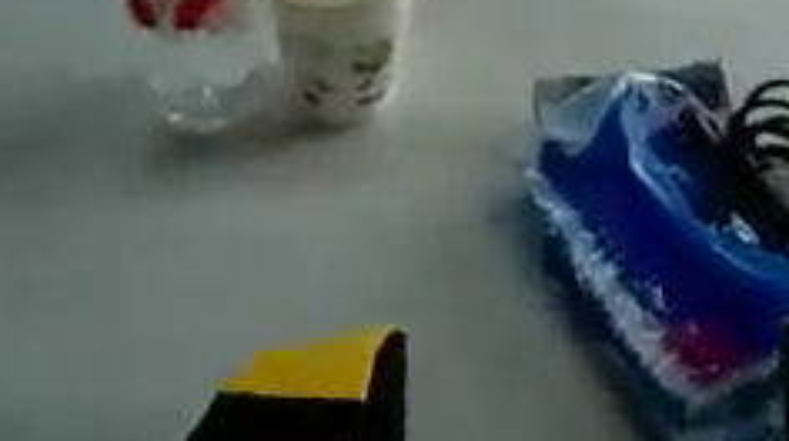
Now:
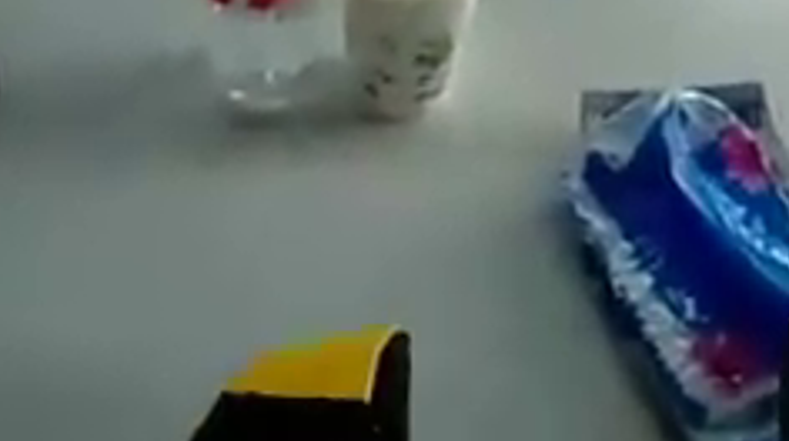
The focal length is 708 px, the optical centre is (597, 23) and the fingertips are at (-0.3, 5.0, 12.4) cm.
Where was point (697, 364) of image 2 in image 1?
[670, 356]
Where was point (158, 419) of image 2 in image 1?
out of view
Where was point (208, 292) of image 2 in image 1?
[168, 323]
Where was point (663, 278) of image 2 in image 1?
[628, 269]
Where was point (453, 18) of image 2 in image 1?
[388, 20]
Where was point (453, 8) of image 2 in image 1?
[387, 10]
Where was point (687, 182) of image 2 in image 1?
[645, 169]
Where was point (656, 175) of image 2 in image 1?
[615, 163]
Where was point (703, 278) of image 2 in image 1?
[670, 267]
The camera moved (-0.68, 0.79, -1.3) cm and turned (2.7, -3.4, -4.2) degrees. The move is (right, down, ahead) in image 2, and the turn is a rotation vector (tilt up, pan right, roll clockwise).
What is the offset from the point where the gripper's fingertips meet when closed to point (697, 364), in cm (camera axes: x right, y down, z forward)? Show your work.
Match in image 1: (670, 356)
Lens distortion: noticeable, but triangulation still works here
Without the rotation = (670, 356) rotated by (-2.7, 3.4, 4.2) degrees = (688, 406)
Disparity in y = 406 - 364 = 42 px
Pixels from centre = 406 - 23 = 383 px
Depth = (focal length * move down - pixels from centre * move ahead) / disparity = (708 * 0.79 - 383 * (-1.3)) / 42 = (559.32 - (-497.9)) / 42 = 1057.22 / 42 = 25.2 cm
Right of the camera ≈ 3.9 cm
Down from the camera ≈ 13.4 cm
From the fingertips = (right, down, depth) - fingertips = (3.9, 13.4, 25.2) - (-0.3, 5.0, 12.4) = (4.2, 8.4, 12.8) cm
Is that point where the fingertips would close? no
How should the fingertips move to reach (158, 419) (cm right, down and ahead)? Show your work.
Match in image 1: out of view, so can't triangulate
Estimated depth ≈ 18.2 cm
Right of the camera ≈ -15.3 cm
Down from the camera ≈ 13.8 cm
From the fingertips = (right, down, depth) - fingertips = (-15.3, 13.8, 18.2) - (-0.3, 5.0, 12.4) = (-15.0, 8.8, 5.8) cm
Is that point where the fingertips would close? no
